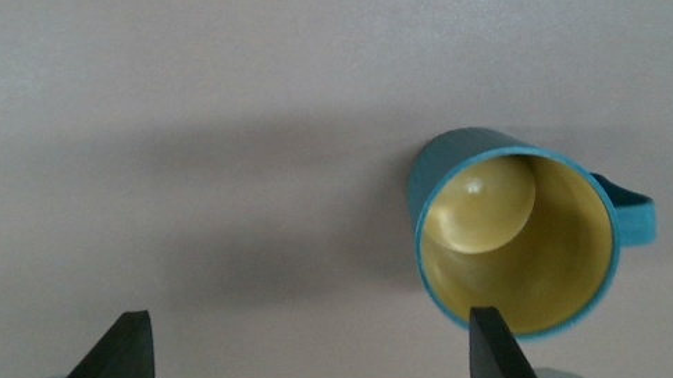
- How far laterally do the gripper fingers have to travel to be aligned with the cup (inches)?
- 4 inches right
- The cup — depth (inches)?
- Approximately 12 inches
